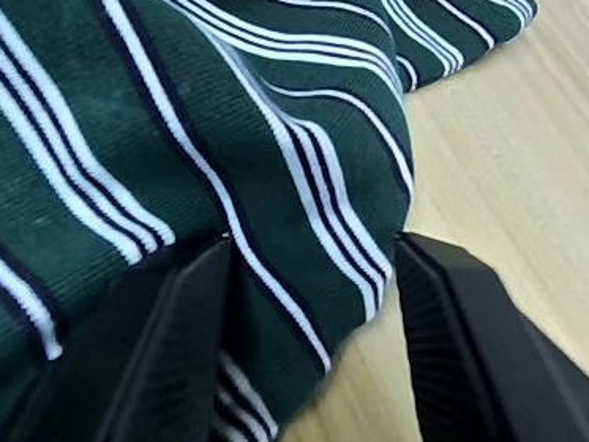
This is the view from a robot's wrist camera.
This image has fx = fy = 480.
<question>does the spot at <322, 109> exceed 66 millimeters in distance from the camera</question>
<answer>yes</answer>
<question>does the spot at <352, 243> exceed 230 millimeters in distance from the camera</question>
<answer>no</answer>
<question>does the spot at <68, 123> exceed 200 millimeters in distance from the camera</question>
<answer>no</answer>
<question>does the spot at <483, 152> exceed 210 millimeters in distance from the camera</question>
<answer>no</answer>
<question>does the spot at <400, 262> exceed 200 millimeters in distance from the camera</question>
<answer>no</answer>
